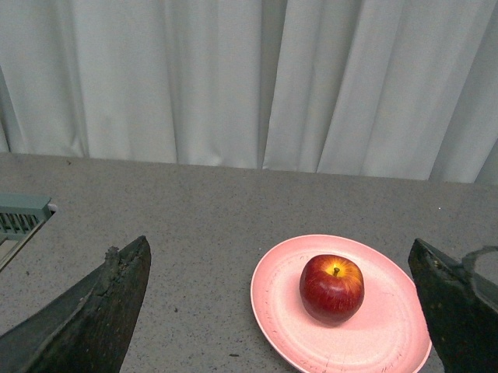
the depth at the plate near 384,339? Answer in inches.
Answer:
It's roughly 14.7 in from the lens.
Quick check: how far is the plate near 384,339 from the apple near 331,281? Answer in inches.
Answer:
Roughly 4.1 in.
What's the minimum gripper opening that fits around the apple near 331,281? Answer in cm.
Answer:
It's about 7.4 cm across.
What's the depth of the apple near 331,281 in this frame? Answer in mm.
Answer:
Maybe 360 mm.
